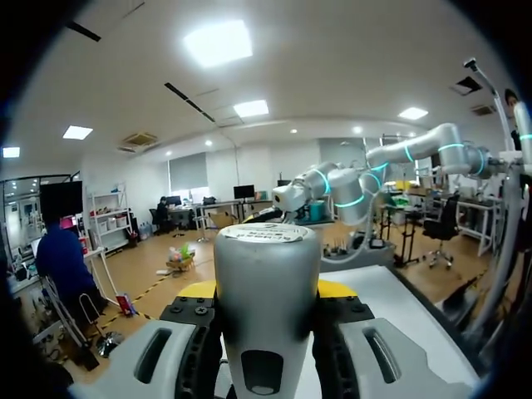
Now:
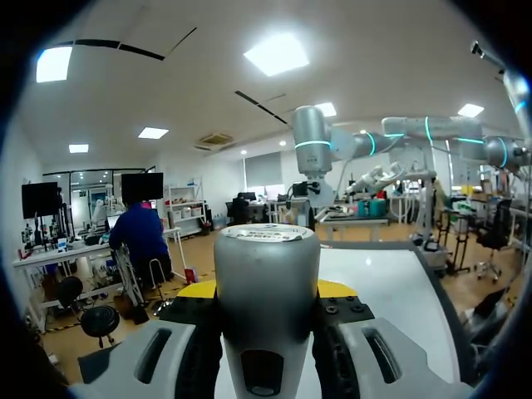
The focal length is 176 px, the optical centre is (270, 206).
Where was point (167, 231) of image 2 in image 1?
[91, 253]
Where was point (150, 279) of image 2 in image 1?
[84, 316]
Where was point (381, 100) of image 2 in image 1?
[320, 99]
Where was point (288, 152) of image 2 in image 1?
[214, 152]
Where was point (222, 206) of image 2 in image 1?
[146, 213]
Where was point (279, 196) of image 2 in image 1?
[205, 199]
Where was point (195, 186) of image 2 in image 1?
[119, 193]
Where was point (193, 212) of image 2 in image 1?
[118, 222]
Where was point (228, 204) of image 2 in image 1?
[152, 211]
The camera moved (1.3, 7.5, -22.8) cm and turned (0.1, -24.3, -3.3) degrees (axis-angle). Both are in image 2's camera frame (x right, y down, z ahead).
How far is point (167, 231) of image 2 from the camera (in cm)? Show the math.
In image 1: (91, 253)
Lens distortion: too large to triangulate
Estimated depth: about 170.0 cm
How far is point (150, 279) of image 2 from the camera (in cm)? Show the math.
In image 1: (84, 316)
Lens distortion: too large to triangulate
Estimated depth: about 120.4 cm
